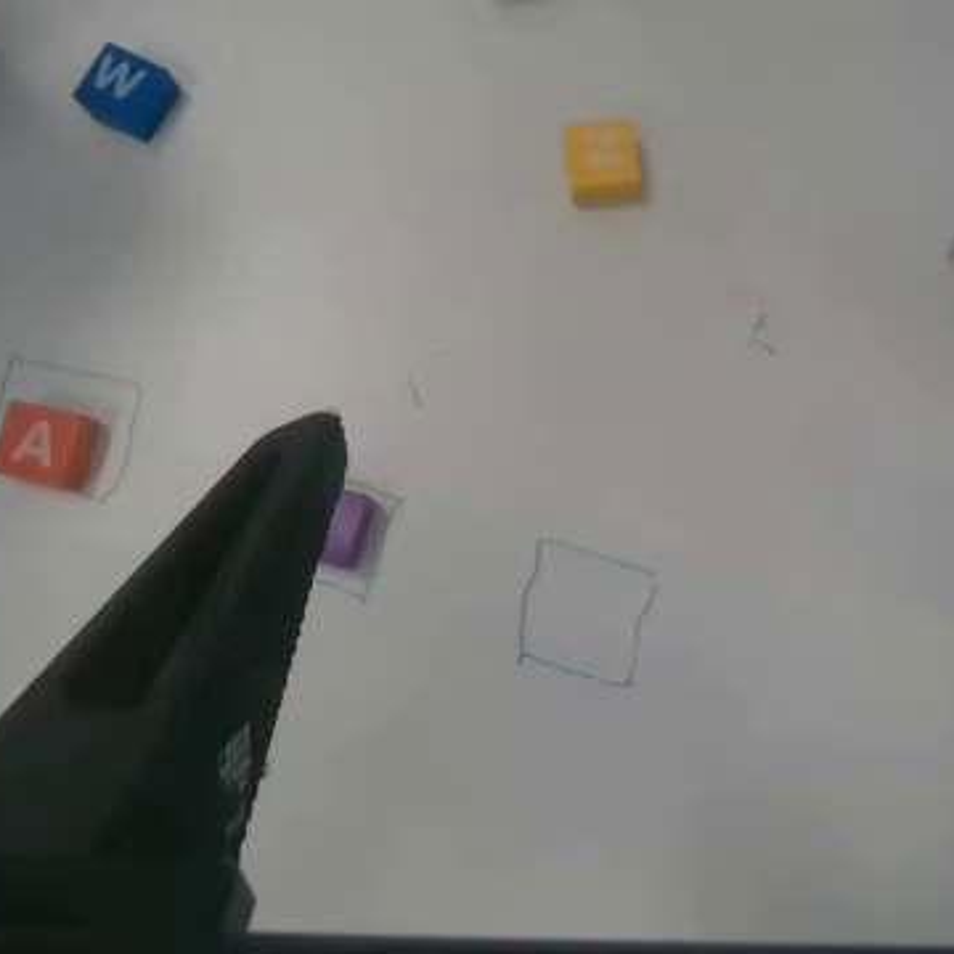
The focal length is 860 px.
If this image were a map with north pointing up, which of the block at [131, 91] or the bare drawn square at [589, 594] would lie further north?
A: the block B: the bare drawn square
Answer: A
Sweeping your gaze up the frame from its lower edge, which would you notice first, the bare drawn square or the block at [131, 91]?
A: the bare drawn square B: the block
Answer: A
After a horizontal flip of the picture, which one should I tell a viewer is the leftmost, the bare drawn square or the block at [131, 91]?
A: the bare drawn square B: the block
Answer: A
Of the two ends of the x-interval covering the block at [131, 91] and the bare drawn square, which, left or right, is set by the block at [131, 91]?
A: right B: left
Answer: B
